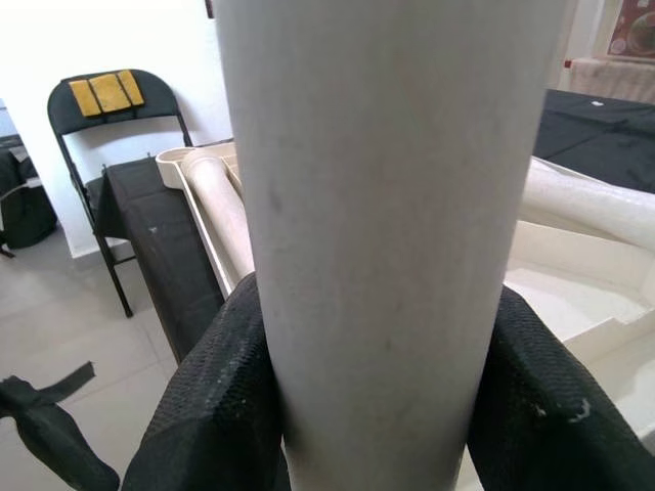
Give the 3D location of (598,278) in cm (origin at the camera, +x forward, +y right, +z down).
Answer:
(27.5, 18.1, 2.6)

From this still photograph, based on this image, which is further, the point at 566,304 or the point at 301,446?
the point at 566,304

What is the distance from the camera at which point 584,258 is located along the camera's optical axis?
283 millimetres

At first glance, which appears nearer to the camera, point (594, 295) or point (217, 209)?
point (594, 295)

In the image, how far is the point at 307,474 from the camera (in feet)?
0.232

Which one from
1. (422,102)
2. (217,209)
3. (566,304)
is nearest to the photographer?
(422,102)

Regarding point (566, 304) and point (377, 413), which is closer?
point (377, 413)

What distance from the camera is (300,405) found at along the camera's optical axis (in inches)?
2.47

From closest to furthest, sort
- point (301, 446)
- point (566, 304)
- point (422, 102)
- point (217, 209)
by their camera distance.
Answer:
point (422, 102) → point (301, 446) → point (566, 304) → point (217, 209)

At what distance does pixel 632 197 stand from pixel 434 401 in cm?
29.4

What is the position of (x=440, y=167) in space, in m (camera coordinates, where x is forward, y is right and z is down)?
(0.050, 0.014, -0.009)

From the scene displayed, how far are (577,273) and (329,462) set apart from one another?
0.906ft

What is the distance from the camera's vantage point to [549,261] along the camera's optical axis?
0.960 ft

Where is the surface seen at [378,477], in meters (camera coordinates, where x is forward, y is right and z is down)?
(0.065, 0.008, 0.037)

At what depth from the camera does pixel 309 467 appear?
0.227 ft

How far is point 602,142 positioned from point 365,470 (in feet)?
1.798

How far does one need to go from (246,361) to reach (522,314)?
1.75 inches

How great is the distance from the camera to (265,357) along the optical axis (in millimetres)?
64

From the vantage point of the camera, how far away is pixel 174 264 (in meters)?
0.353

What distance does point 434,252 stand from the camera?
5.1 cm

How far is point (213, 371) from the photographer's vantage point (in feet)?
0.195

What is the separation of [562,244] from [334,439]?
284mm
